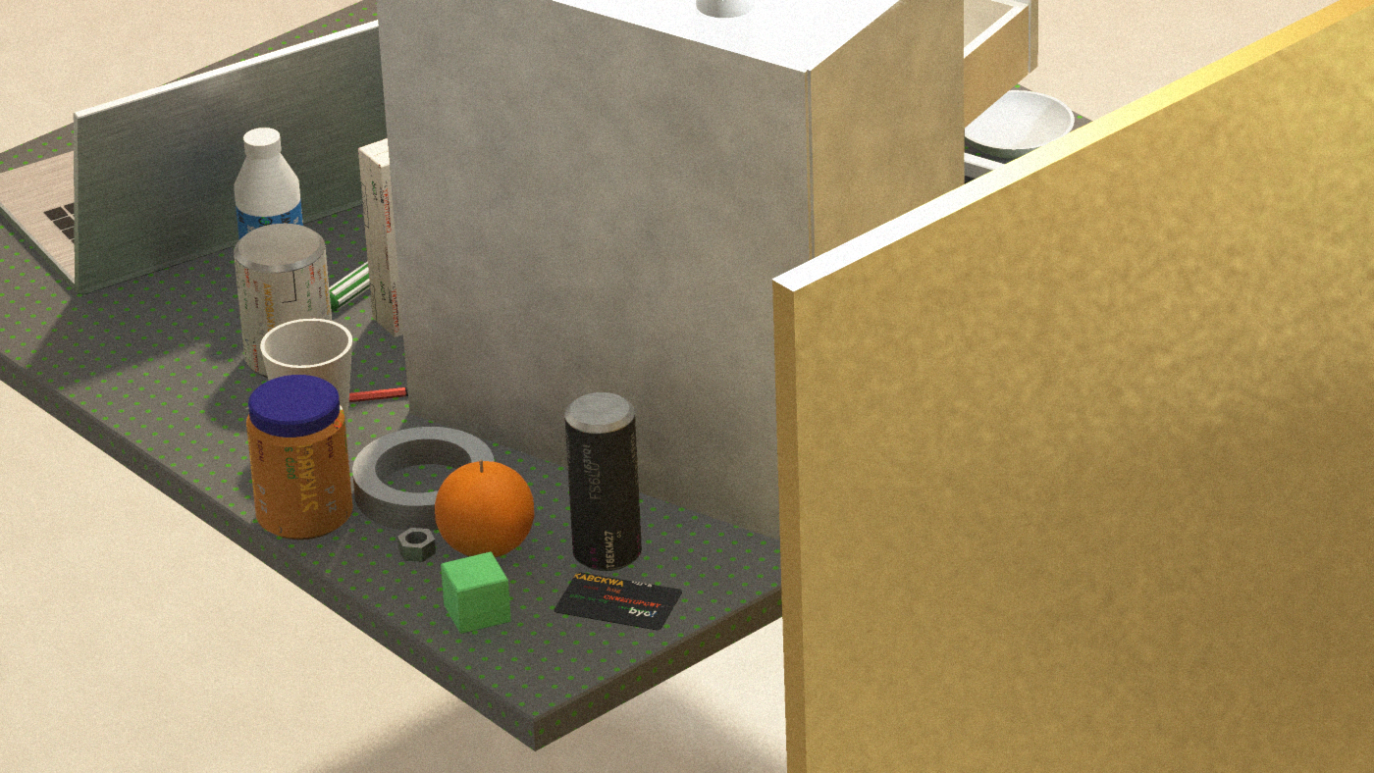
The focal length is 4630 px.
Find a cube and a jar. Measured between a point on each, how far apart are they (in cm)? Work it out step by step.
Cube: pixel (476, 592), depth ≈ 346.6 cm
Jar: pixel (298, 457), depth ≈ 354.5 cm
Offset in the image plane ≈ 17.2 cm
Depth offset = 354.5 - 346.6 = 7.9 cm
Distance = sqrt(offset in the image plane^2 + depth offset^2) = sqrt(17.2^2 + 7.9^2) = 18.9 cm
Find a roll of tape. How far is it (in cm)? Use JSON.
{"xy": [404, 455], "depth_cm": 366.7}
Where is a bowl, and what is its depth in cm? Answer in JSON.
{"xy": [1020, 125], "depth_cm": 408.9}
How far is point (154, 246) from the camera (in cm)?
391.5
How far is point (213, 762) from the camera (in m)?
4.627
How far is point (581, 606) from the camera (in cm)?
350.4
